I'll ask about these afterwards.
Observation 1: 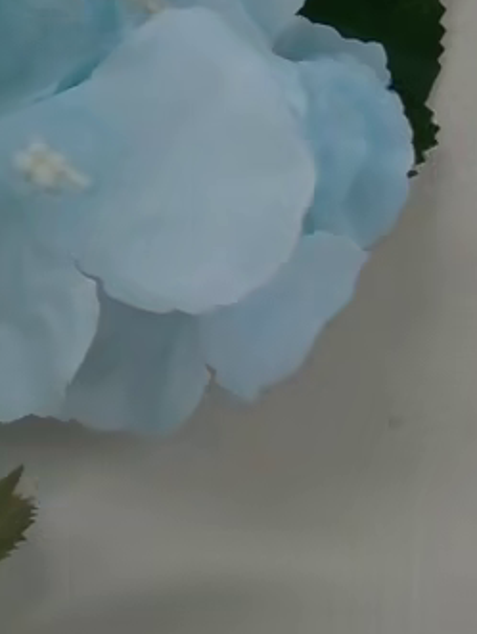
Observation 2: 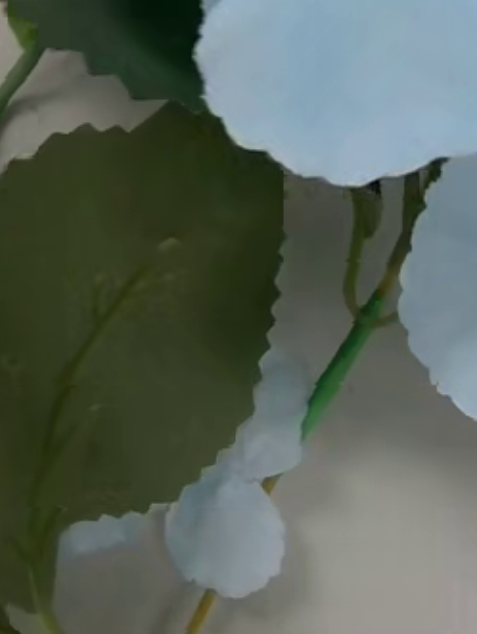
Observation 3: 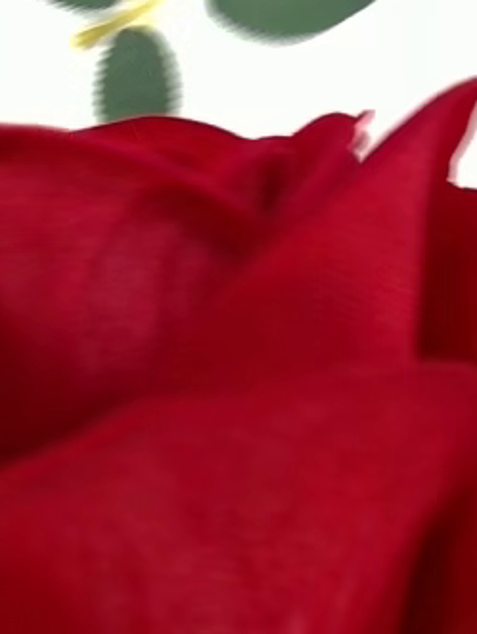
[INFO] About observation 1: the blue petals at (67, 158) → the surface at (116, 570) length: 12.3cm
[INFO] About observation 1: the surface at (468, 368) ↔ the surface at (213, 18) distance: 11.5cm
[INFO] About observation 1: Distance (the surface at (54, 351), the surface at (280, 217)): 3.2cm
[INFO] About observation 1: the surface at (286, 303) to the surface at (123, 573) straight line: 9.6cm
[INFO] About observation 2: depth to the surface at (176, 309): 14.6cm
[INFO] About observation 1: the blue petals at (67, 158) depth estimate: 9.2cm
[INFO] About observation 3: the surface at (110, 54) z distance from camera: 26.7cm
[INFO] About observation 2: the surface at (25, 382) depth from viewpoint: 12.7cm
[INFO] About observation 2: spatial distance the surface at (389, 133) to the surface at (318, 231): 11.3cm
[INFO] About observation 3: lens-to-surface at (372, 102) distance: 27.0cm
